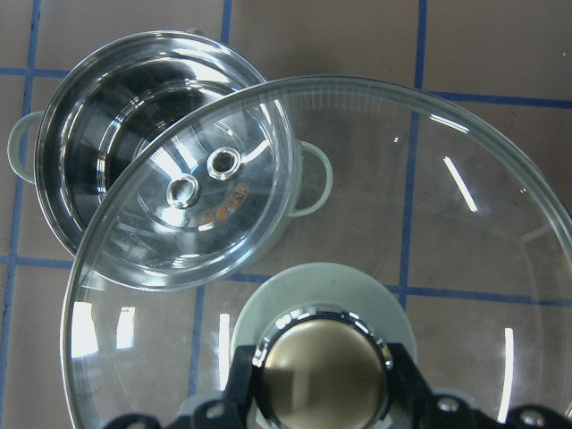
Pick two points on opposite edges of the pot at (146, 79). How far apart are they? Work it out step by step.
Physical size ≈ 20.9 cm
Opposite edges: (37, 194), (207, 39)
Size in the image = sqrt((207 - 37)^2 + (194 - 39)^2) = 230 px
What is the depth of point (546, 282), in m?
0.22
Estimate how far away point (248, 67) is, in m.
0.37
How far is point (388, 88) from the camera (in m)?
0.20
